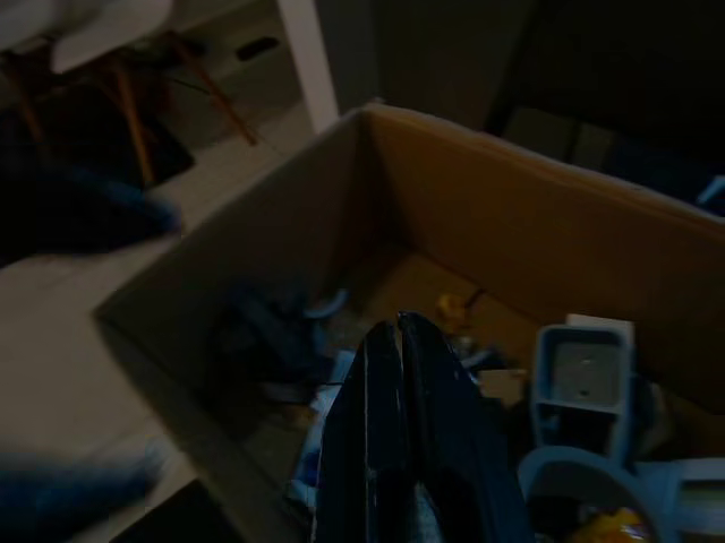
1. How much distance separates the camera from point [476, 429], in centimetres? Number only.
7.0
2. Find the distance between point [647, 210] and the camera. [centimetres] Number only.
28.9
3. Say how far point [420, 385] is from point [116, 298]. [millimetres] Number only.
314
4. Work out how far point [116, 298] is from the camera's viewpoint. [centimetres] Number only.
32.9
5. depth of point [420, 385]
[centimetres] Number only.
7.7
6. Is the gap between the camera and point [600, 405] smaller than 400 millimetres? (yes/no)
Yes.
